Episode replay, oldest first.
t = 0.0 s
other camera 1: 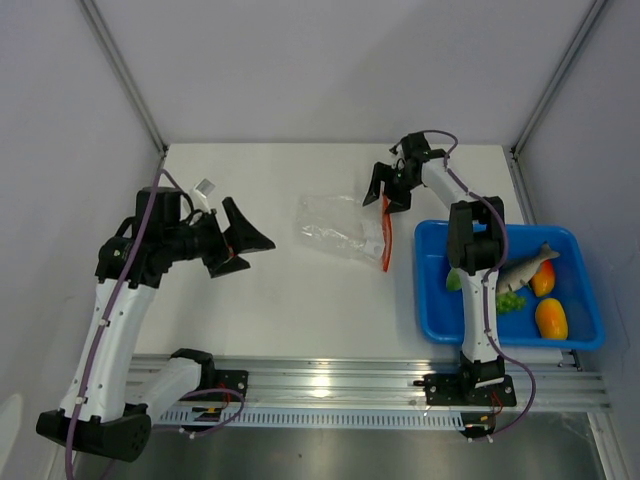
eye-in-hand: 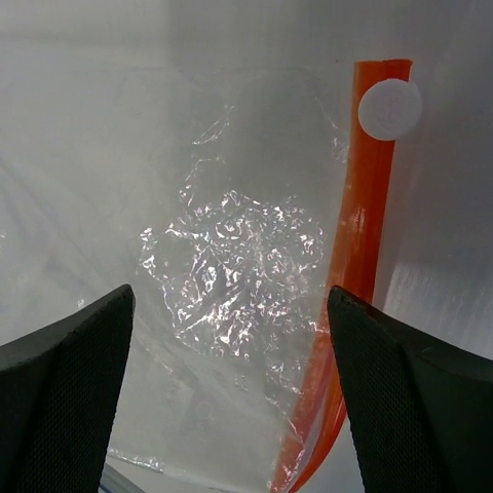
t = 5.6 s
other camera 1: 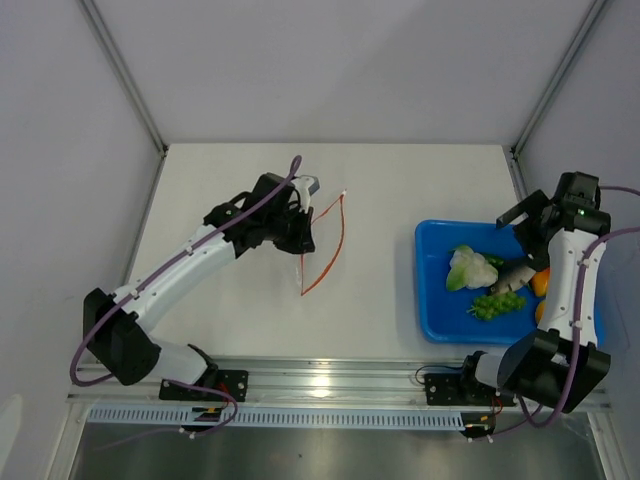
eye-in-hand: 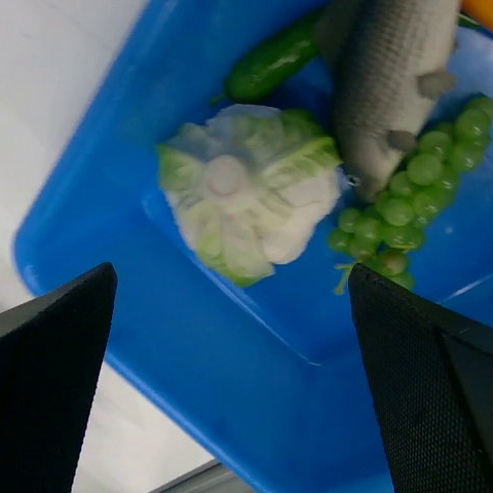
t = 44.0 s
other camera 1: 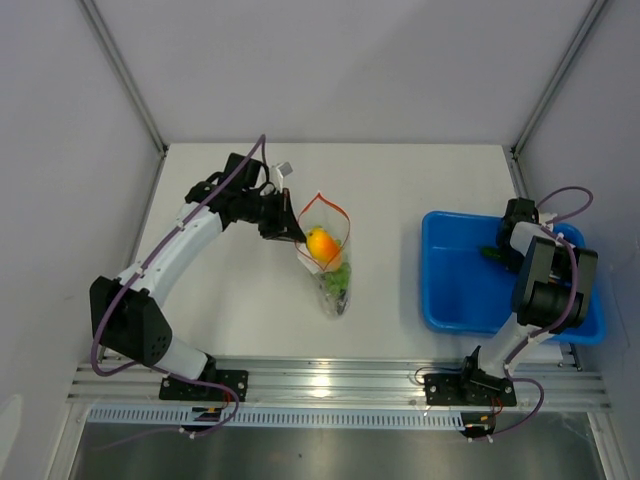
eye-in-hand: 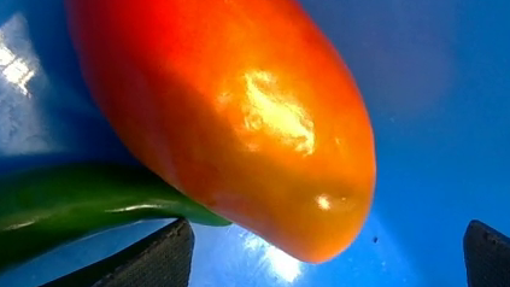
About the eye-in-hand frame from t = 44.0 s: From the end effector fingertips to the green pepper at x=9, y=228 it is 8.7 cm.
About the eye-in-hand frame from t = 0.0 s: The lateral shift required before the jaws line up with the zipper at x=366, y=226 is 5.2 cm to the right.
